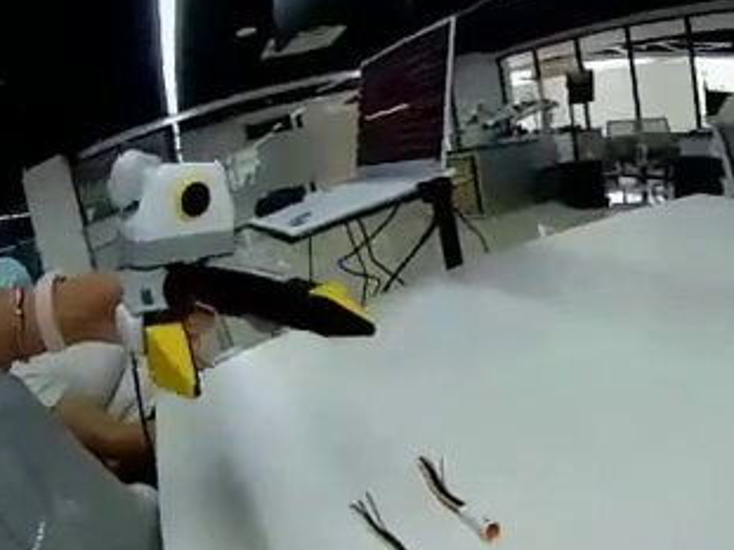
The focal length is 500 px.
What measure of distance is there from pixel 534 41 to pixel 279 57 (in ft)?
10.281

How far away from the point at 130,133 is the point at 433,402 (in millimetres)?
6150

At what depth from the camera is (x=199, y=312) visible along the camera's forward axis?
0.333m

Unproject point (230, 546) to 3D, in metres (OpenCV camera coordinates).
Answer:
(-0.103, 0.174, 0.296)

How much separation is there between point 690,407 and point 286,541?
0.979 feet

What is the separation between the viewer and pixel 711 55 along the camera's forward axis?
4.229 m

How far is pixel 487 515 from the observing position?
25.7 centimetres

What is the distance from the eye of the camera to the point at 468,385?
1.371 ft

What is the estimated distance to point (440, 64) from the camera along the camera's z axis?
2.303 feet

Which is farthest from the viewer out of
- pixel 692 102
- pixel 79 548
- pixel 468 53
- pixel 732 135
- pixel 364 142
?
pixel 468 53

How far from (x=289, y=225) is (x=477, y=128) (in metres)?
5.187

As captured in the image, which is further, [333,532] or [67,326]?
[67,326]

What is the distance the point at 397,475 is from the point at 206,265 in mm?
194

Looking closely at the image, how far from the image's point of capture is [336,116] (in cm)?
575.0

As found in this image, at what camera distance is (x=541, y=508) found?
250mm

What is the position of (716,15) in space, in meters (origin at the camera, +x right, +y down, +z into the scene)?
(3.450, -3.147, 3.984)

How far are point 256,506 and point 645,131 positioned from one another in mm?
5765

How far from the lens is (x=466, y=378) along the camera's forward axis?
1.411ft

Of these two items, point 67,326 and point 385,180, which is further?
point 385,180

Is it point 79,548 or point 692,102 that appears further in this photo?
point 692,102

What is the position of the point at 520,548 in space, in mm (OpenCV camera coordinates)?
(77, 145, 227)

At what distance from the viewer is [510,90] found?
230.61 inches

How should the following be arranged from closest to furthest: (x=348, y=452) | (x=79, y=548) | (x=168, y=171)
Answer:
(x=79, y=548)
(x=168, y=171)
(x=348, y=452)
